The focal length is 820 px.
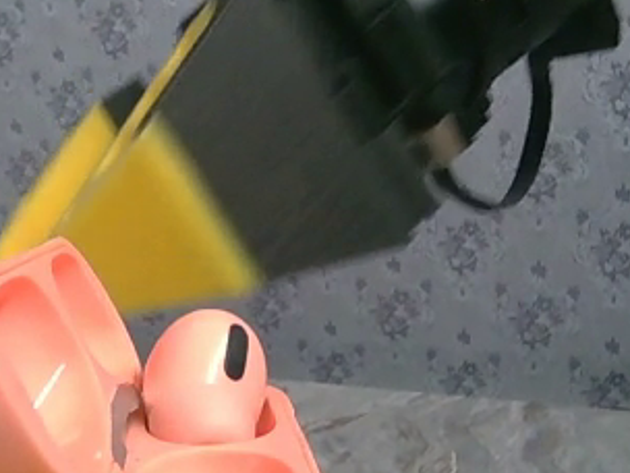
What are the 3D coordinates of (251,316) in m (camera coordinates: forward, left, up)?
(0.753, 0.060, -0.073)

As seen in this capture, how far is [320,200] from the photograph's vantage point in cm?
15.2

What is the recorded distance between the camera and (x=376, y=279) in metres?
0.714

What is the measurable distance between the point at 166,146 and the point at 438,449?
19.65 inches

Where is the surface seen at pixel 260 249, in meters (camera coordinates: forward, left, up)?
(0.143, 0.010, -0.002)

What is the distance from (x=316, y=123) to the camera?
0.153 meters

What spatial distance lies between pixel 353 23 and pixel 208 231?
0.052 meters

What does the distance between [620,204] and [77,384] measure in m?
0.633

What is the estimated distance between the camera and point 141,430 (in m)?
0.077

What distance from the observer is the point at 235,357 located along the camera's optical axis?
0.280 feet

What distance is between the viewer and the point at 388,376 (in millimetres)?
745

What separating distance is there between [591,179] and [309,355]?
281mm

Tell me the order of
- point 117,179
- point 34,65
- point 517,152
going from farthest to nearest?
1. point 34,65
2. point 517,152
3. point 117,179

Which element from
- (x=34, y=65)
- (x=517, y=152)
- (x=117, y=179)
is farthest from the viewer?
(x=34, y=65)

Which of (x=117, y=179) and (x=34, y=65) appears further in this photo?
(x=34, y=65)

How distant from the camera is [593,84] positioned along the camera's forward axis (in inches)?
24.67

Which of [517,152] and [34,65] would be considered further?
[34,65]

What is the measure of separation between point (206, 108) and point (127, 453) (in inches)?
3.18

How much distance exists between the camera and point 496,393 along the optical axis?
2.398 feet

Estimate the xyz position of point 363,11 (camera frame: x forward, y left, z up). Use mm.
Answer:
(159, -9, 43)

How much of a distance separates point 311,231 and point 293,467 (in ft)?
0.262

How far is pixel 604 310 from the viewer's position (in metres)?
0.685
